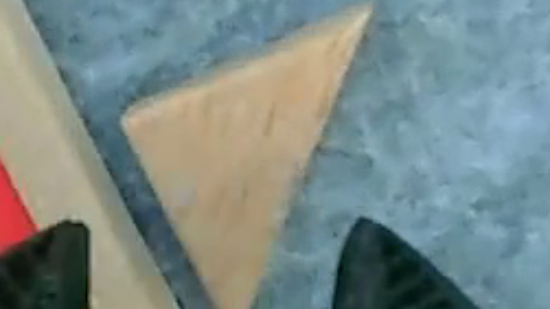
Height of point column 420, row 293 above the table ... 2.5 cm
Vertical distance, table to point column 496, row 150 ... 0.0 cm
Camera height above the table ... 12.7 cm
